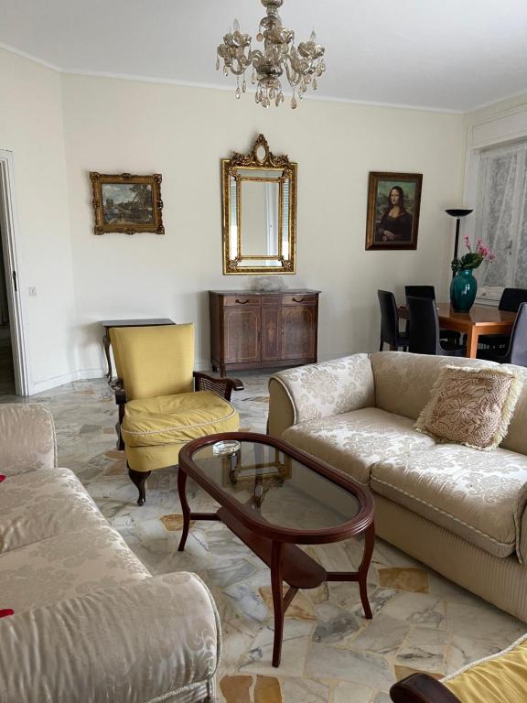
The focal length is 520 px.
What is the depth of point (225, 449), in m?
2.578
